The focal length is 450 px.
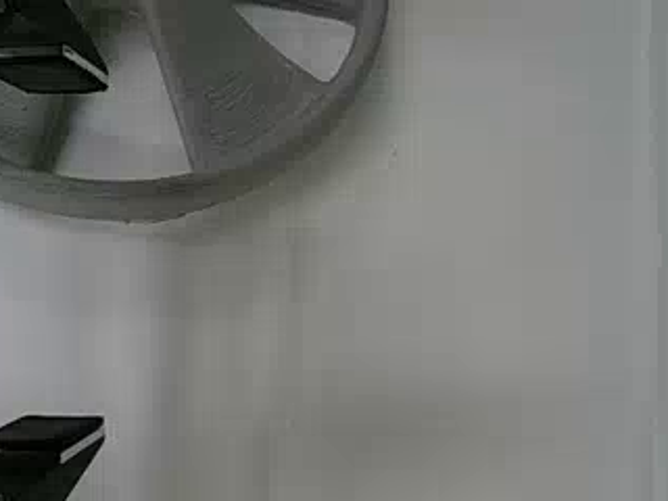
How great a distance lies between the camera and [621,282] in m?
0.34

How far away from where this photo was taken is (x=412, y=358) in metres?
0.28

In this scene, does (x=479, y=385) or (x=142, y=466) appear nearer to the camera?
(x=142, y=466)

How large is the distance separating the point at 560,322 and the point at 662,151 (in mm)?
171

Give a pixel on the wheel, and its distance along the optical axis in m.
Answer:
[245, 103], 0.246 m

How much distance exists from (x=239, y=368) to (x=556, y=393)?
0.22 meters

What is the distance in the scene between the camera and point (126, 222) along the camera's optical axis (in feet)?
0.72

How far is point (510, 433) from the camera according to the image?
0.30 meters

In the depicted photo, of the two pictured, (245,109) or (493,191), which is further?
(493,191)

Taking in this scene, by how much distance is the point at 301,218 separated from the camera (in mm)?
273

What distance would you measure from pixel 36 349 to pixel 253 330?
11.1cm

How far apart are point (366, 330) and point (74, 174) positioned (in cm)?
18.6

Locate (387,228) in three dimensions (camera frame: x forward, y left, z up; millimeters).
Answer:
(288, -34, 14)

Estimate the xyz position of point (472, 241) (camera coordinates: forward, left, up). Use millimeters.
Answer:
(305, -93, 6)

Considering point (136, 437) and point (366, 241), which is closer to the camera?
point (136, 437)

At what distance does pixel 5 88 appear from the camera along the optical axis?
0.695 ft

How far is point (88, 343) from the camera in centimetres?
23.2

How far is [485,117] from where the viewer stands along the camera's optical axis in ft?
1.05
